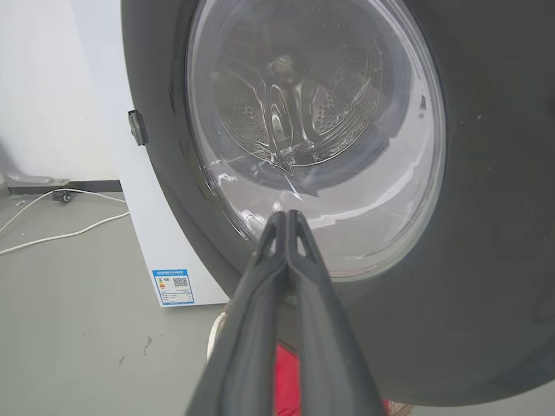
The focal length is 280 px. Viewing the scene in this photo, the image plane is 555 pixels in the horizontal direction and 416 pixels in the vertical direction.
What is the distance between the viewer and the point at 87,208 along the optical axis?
3.452 feet

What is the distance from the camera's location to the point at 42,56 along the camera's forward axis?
857 millimetres

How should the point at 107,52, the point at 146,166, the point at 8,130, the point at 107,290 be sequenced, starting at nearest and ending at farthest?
the point at 107,52, the point at 146,166, the point at 107,290, the point at 8,130

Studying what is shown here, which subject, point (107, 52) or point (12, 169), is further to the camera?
point (12, 169)

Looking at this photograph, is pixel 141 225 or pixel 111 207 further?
pixel 111 207

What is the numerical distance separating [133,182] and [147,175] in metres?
0.03

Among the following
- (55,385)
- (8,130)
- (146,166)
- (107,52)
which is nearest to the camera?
(107,52)

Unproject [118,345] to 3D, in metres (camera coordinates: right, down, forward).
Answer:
(-0.330, 0.286, 0.614)

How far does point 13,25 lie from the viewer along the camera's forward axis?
31.69 inches

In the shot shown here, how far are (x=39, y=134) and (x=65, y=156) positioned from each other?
0.10 meters

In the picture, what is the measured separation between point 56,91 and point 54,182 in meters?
0.34

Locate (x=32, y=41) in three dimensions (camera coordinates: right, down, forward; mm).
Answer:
(-721, -489, 834)

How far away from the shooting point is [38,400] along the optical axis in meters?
0.53

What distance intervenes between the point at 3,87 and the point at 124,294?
78.6 cm

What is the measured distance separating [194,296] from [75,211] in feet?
2.25

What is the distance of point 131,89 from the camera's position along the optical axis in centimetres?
37.7

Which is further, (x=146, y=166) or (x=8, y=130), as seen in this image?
(x=8, y=130)

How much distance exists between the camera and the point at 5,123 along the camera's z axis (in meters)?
0.97

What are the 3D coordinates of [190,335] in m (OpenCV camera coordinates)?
(-0.184, 0.271, 0.624)

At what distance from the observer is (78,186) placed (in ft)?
3.67

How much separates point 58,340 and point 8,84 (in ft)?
2.68

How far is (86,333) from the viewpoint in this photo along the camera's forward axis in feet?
2.10

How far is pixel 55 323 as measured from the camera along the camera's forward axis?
2.172 feet
